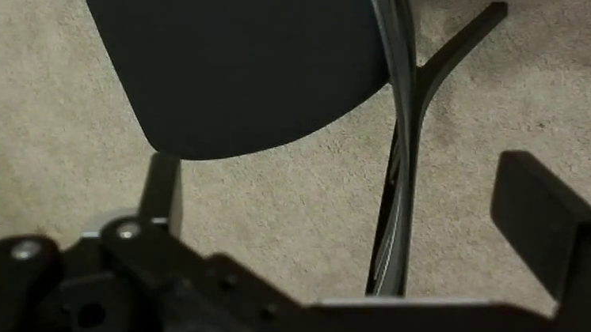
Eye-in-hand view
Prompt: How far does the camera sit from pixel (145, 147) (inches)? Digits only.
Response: 59.6

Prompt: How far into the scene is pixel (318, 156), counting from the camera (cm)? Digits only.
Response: 137.0

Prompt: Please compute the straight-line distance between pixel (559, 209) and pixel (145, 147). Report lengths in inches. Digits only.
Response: 57.1

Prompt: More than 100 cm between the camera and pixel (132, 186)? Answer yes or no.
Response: yes

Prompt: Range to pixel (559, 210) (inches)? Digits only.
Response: 5.5

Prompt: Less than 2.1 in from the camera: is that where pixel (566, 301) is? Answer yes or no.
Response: no

